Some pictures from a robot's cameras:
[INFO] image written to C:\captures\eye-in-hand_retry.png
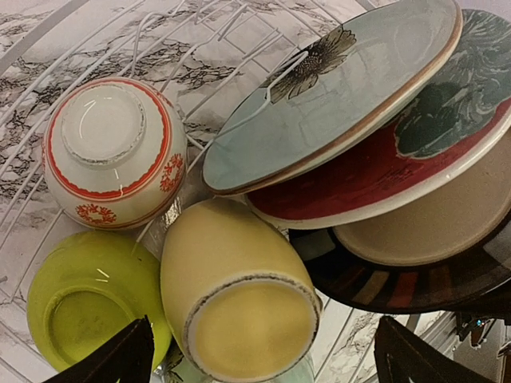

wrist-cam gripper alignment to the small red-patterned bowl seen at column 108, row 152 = left 81mm / up 56mm
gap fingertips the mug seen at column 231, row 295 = 23mm
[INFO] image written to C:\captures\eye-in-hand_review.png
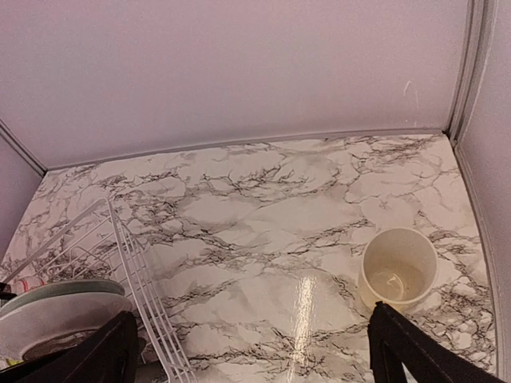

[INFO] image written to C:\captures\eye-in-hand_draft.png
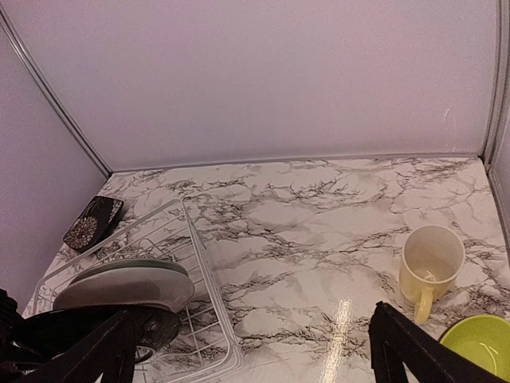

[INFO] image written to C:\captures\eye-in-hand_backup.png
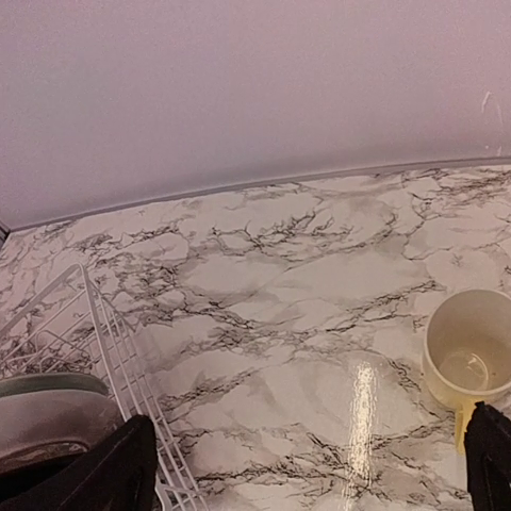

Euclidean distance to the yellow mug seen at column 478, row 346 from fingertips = 251mm
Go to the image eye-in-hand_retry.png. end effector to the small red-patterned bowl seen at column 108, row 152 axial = 61mm
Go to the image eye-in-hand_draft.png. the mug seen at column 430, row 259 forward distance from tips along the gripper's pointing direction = 176mm
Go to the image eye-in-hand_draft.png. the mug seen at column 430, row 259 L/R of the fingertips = right
